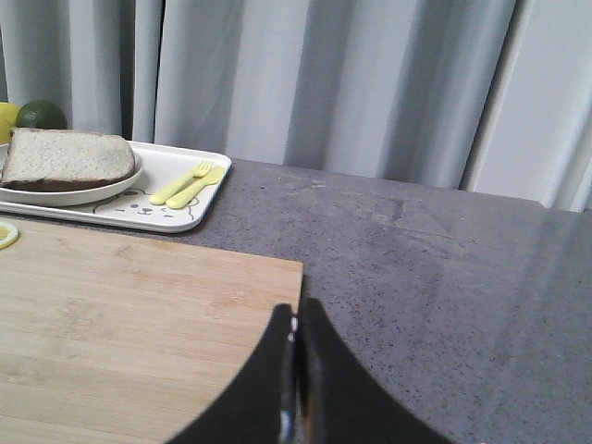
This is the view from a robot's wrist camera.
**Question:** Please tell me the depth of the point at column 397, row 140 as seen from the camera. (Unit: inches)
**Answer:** The point at column 397, row 140 is at a depth of 30.4 in.

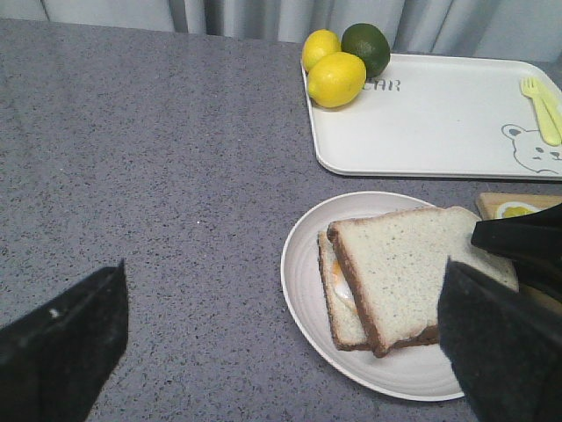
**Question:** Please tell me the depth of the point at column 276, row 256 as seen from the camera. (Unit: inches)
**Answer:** The point at column 276, row 256 is at a depth of 15.7 in.

